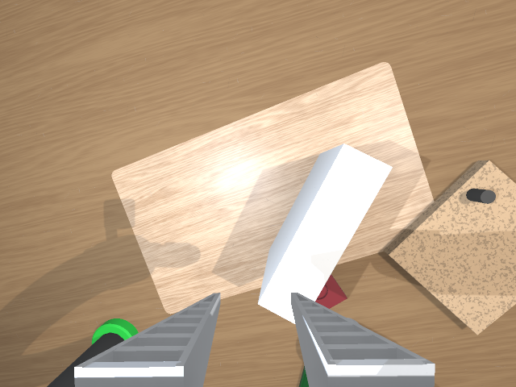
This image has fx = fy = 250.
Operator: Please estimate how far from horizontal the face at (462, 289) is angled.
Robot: 0°
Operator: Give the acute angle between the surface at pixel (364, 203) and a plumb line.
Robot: 90°
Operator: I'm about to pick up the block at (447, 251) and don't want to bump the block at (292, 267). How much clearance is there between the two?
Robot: 116 millimeters
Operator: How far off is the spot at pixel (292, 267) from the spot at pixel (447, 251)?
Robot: 284 millimeters
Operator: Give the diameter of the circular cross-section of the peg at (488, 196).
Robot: 19 millimeters
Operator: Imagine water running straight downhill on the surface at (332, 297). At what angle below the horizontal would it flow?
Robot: 0°
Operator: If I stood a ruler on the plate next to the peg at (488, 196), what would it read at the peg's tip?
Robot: 28 millimeters
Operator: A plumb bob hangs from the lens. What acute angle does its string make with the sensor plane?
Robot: 81°
